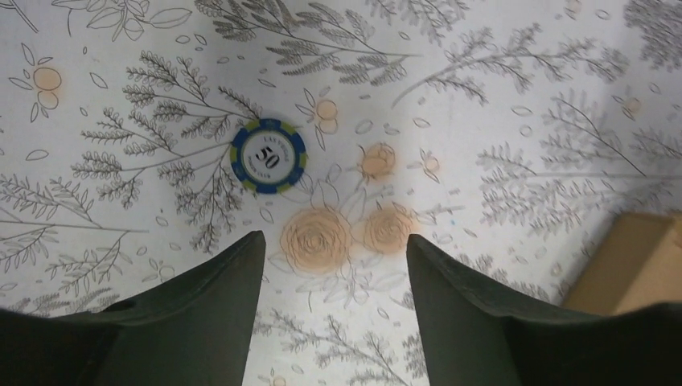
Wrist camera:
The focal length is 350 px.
Input: Looking at the picture, would you say the box at (630, 279) is left or right of the small poker chip?
[a] right [b] left
Output: [a] right
Input: Is the small poker chip down or up from the box at (630, 279), going by the image?
[a] down [b] up
Output: [b] up
Input: Does the small poker chip measure wider than 0.9 inches?
[a] Yes [b] No
Output: [a] Yes
